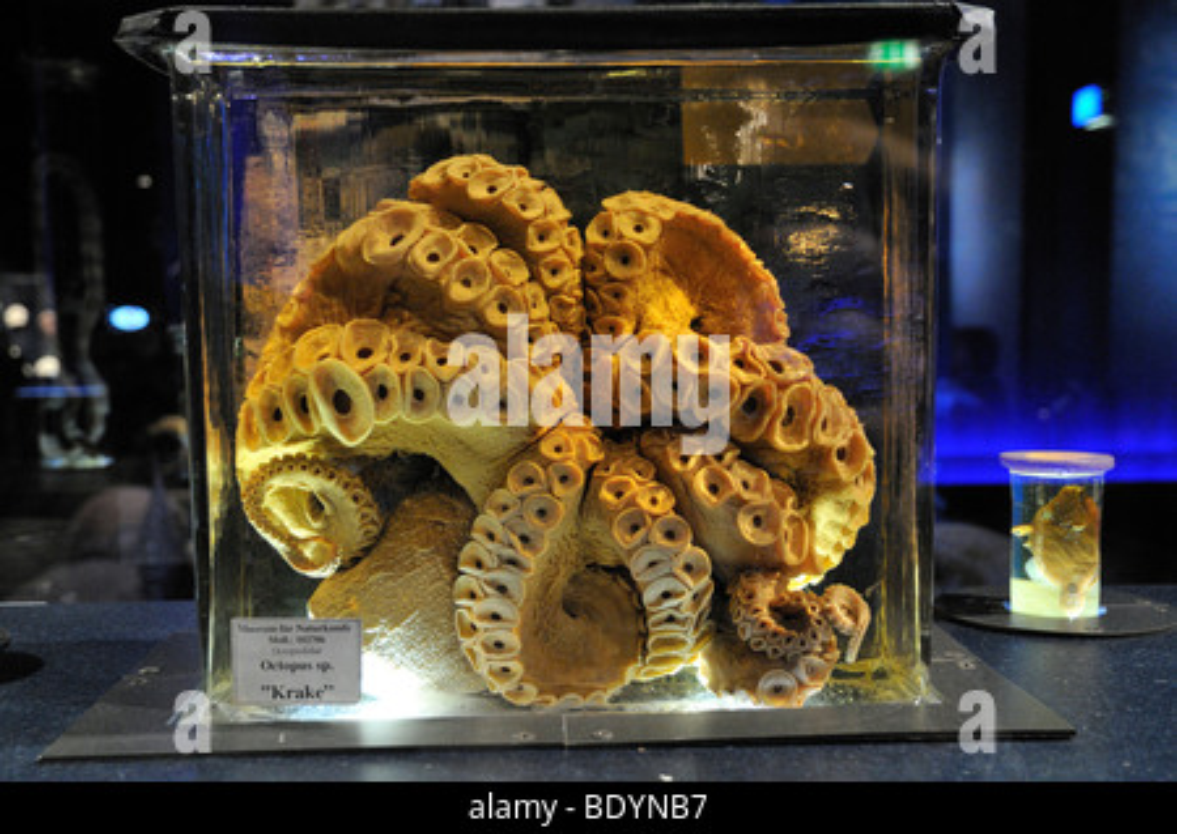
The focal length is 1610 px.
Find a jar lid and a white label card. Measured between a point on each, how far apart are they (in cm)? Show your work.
Jar lid: pixel (1057, 464), depth ≈ 113.6 cm
White label card: pixel (296, 660), depth ≈ 88.4 cm
Difference across the image ≈ 50.1 cm
Depth difference = 113.6 - 88.4 = 25.2 cm
Distance = √(difference across the image² + depth difference²) = √(50.1² + 25.2²) = 56.1 cm
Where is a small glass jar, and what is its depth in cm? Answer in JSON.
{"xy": [1055, 532], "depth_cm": 113.6}
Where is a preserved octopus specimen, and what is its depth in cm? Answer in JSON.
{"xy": [566, 490], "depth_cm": 85.4}
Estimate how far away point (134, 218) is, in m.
1.449
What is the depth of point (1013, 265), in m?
1.397
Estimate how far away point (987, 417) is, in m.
1.405
